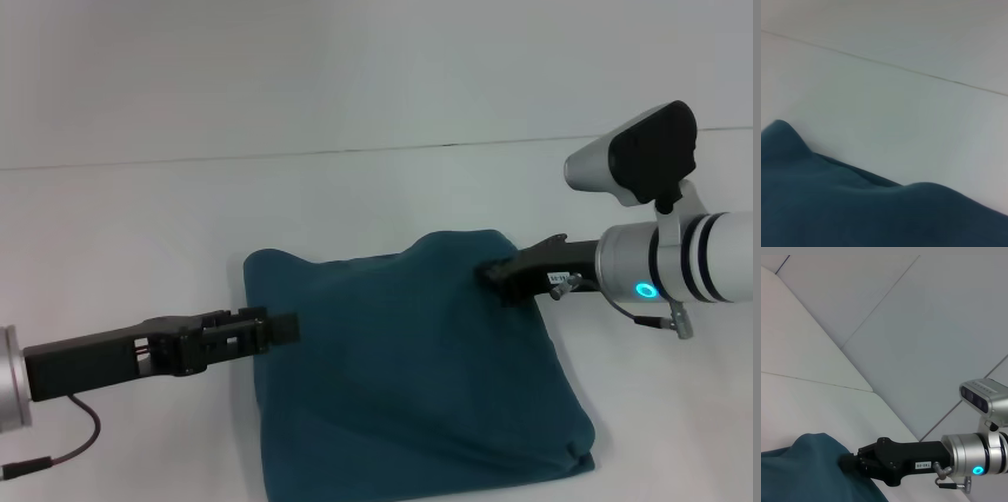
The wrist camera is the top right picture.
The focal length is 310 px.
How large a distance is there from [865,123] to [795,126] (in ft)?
0.26

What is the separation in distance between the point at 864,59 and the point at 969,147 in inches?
8.48

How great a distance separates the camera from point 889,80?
39.6 centimetres

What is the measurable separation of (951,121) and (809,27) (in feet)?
1.15

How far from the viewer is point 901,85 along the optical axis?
38.4 centimetres

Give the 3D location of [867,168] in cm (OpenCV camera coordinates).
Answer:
(-1.6, 4.2, 28.9)

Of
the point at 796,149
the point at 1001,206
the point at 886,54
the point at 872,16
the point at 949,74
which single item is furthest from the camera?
the point at 872,16

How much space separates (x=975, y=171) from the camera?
0.898ft

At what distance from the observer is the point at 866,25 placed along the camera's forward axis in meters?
0.53

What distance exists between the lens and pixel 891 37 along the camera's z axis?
0.48m

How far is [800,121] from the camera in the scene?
35.5cm

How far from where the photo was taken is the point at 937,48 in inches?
17.31

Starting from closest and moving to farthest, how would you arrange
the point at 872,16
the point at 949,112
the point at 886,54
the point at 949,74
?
the point at 949,112 < the point at 949,74 < the point at 886,54 < the point at 872,16

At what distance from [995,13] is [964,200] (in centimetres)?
35.8

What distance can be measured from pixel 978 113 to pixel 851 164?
143 millimetres

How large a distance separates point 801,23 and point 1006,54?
36.4 cm

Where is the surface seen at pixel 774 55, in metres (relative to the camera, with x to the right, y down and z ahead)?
(-0.174, -0.108, 0.491)

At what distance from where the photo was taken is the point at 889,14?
21.51 inches

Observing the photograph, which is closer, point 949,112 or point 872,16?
point 949,112

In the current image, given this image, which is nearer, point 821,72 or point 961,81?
point 961,81

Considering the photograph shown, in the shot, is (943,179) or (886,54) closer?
(943,179)

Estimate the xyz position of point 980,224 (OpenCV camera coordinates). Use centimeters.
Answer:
(6.8, 7.2, 22.5)

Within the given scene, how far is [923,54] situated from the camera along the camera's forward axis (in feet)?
1.42
